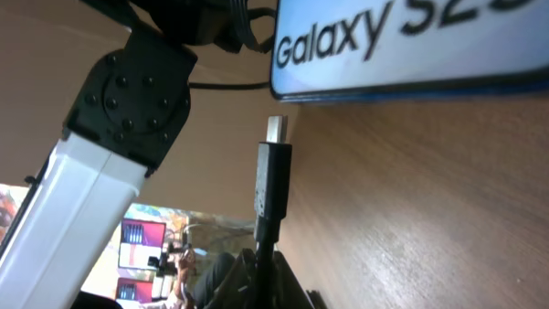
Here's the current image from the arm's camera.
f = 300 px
the spot at pixel column 142, row 219 depth (from camera):
206.3 cm
the spot at pixel column 3, row 143 vs the spot at pixel column 480, row 124 nearer:
the spot at pixel column 480, row 124
distance the spot at pixel column 480, row 124 to the spot at pixel column 142, row 219:
213.9 cm
the spot at pixel column 487, row 229 depth (from camera):
31.7 cm
the spot at pixel column 385, row 306 z distance from camera:
42.2 cm
